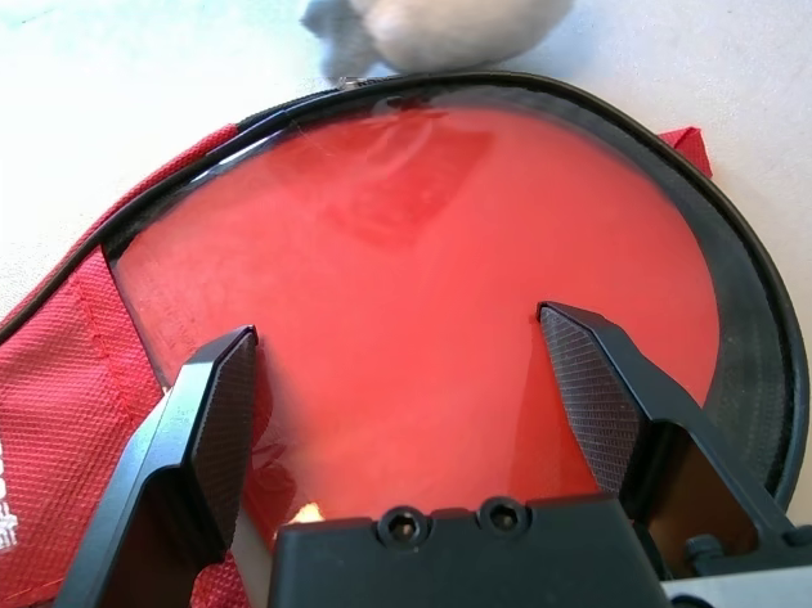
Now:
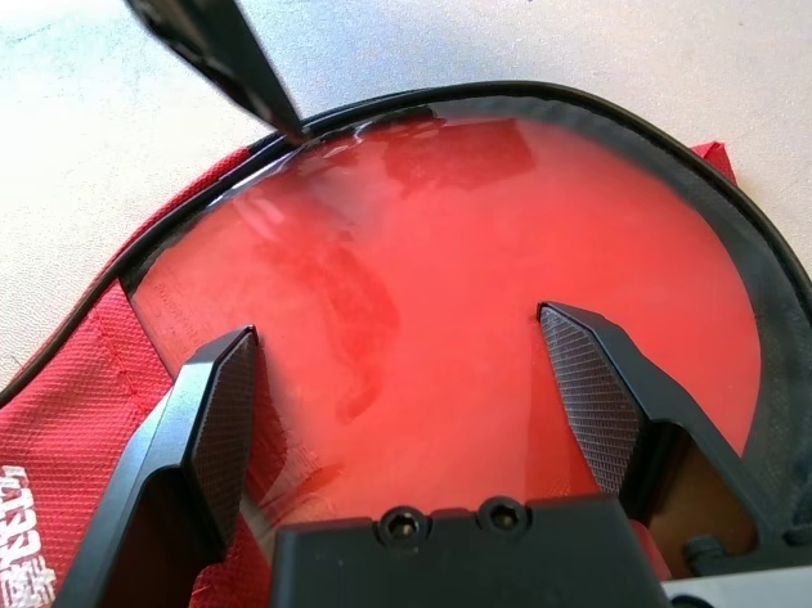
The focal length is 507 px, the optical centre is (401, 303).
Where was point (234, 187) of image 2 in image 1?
[221, 162]
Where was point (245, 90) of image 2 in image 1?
moved
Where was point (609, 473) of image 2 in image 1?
on the gripper
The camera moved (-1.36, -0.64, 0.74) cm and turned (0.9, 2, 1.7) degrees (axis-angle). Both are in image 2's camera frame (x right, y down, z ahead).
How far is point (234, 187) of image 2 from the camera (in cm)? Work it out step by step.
Match in image 1: (221, 162)
Lens distortion: small
Corrected for the turn = (221, 162) rotated by (-0.9, -2, -1.7) degrees = (198, 174)
Parallax in x = 198 - 234 = -36 px
Pixels from centre = 198 - 401 = -203 px
Depth = (focal length * move right - pixels from centre * move ahead) / parallax = (507 * (-1.36) - (-203) * 0.74) / (-36) = (-689.52 - (-150.22)) / (-36) = -539.3 / (-36) = 15.0 cm
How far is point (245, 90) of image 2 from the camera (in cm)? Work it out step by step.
Match in image 1: it moved, so can't triangulate
Estimated depth ~ 12.0 cm
